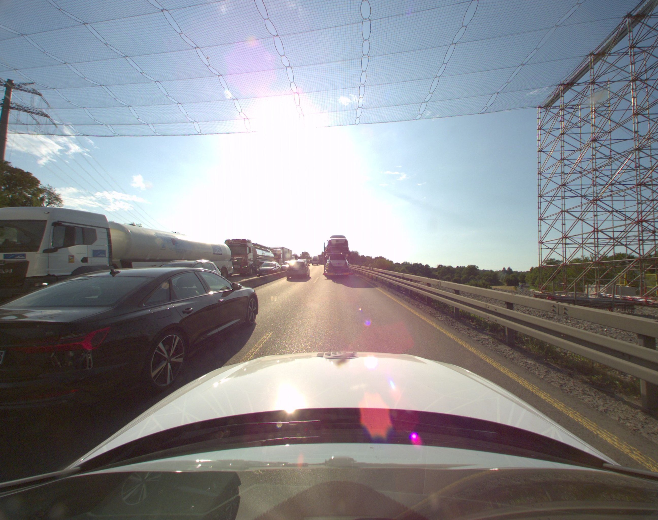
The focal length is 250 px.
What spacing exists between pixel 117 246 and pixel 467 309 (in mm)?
12970

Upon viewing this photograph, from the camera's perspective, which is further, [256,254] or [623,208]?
[256,254]

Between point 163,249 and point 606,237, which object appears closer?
point 163,249

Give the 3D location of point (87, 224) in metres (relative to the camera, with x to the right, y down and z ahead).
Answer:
(-8.54, -1.18, 8.55)

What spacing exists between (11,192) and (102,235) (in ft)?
375

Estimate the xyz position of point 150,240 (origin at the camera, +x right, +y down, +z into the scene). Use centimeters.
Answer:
(-872, -85, 1169)

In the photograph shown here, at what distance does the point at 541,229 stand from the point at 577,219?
2.89 m

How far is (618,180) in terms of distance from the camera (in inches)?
699

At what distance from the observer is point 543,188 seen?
2064 cm

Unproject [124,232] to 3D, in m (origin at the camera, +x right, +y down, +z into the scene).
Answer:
(-8.84, -1.07, 10.40)

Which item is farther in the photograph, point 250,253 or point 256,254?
point 256,254

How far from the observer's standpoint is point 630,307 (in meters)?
10.9

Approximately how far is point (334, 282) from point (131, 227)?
38.1 ft

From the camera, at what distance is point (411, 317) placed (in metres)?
6.47

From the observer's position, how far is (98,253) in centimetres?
882

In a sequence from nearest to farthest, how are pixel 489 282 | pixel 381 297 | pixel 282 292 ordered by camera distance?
pixel 381 297 < pixel 282 292 < pixel 489 282

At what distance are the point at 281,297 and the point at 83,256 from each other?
22.3 feet

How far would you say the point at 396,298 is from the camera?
9.55 meters

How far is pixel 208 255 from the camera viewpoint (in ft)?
55.7

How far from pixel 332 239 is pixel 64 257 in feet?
50.3

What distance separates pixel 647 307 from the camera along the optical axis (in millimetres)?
11097

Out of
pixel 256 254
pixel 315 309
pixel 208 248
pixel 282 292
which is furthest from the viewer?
pixel 256 254

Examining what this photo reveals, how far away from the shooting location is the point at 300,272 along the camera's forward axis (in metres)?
19.9
